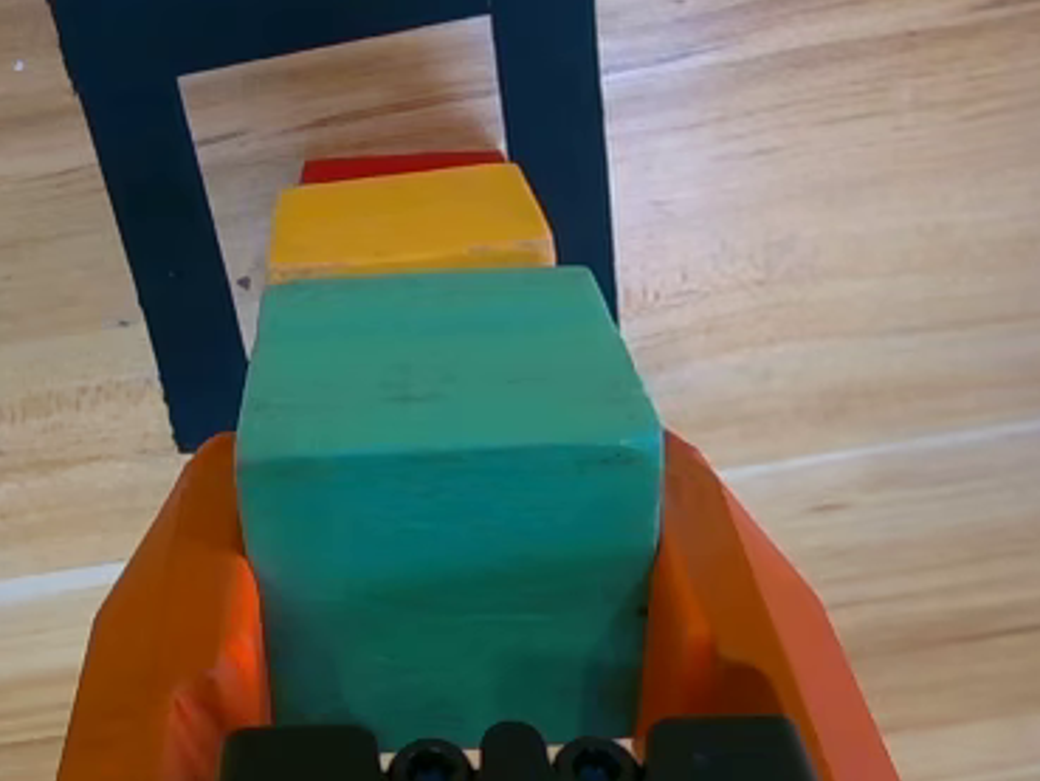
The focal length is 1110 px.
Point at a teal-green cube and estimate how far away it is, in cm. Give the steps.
Location: (449, 432)
Endpoints: (242, 519), (659, 498)
Span in pixels = sqrt((659 - 242)**2 + (519 - 498)**2) = 418 px
Real span ~ 4.5 cm
Depth = focal length * real span / span in pixels = 1110 * 4.5 / 418 = 11.9 cm
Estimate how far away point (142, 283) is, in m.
0.236
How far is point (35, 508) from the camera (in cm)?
26.2
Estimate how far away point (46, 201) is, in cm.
22.8
